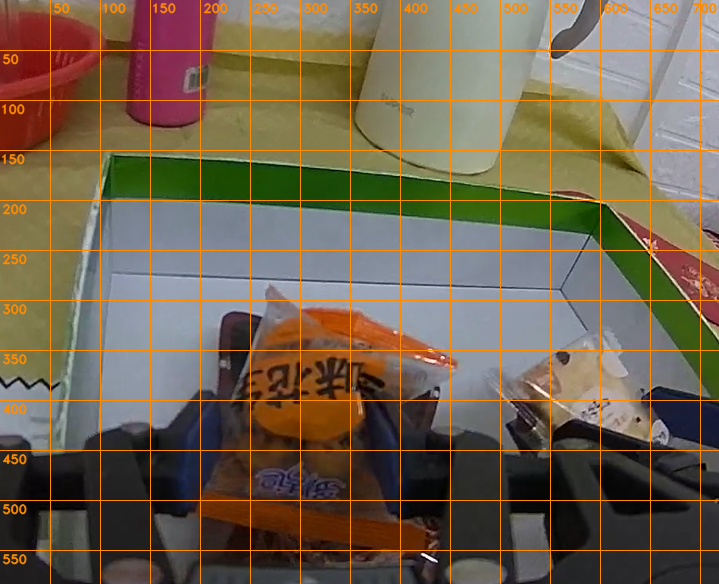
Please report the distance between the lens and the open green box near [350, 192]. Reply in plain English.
The distance between the lens and the open green box near [350, 192] is 28.0 centimetres.
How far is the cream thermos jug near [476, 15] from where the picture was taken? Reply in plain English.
Along the camera's viewing axis, the cream thermos jug near [476, 15] is 39.3 centimetres out.
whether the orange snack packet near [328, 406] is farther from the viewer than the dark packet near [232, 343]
no
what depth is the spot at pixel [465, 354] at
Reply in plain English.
The spot at pixel [465, 354] has a depth from the camera of 30.2 centimetres.
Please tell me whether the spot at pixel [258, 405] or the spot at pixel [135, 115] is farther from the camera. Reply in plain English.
From the camera's viewpoint, the farther of the spot at pixel [258, 405] and the spot at pixel [135, 115] is the spot at pixel [135, 115].
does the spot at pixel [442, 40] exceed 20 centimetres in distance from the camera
yes
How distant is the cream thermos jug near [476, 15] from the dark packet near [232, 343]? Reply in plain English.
The vector from the dark packet near [232, 343] to the cream thermos jug near [476, 15] has a length of 30.7 centimetres.
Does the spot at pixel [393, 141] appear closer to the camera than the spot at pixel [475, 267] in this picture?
no
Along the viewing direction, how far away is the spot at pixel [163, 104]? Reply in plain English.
The photo places the spot at pixel [163, 104] at a depth of 40.0 centimetres.
